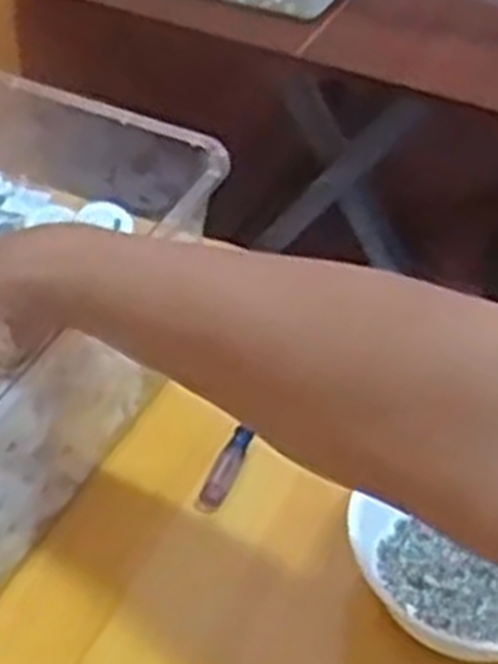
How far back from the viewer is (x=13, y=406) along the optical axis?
491 mm

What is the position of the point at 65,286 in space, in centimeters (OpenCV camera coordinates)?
(-7.4, -1.9, 44.6)

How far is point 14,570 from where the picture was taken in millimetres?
560

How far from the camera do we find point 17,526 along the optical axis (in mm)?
536

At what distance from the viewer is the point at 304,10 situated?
0.872 metres

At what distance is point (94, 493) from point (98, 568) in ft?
0.125

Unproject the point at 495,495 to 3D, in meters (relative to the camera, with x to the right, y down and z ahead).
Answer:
(0.077, 0.050, 0.360)

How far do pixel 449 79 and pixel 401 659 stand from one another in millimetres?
494

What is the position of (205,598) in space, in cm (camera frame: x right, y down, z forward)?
(-2.3, 13.5, 59.4)

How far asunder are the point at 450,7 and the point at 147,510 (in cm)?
45.4

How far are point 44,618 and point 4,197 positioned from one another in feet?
0.786

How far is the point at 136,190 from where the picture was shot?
0.668m

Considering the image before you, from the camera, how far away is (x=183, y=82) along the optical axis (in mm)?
1086

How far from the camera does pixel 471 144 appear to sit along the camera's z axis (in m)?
1.085

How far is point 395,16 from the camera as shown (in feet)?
2.753

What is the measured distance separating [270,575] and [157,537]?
2.42 inches

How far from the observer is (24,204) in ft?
2.110
